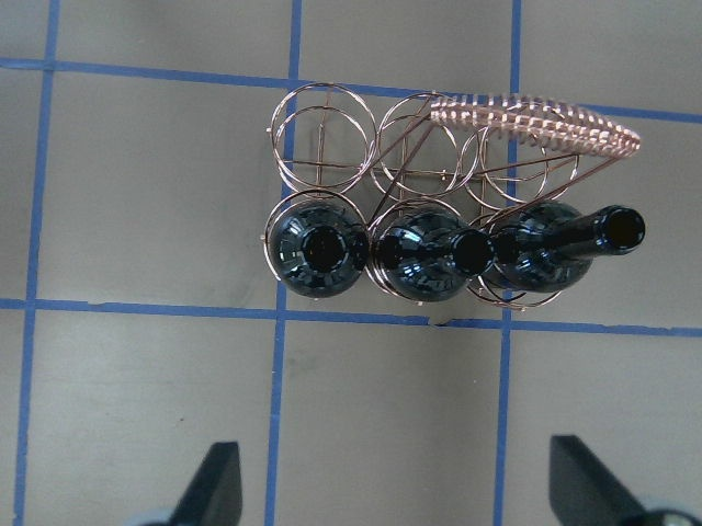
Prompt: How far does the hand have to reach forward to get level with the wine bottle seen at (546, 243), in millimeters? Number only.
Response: 165

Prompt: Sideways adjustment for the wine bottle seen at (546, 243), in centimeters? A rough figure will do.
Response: right: 11

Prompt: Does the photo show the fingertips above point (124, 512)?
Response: yes

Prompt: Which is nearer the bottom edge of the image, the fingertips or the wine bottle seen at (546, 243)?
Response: the fingertips

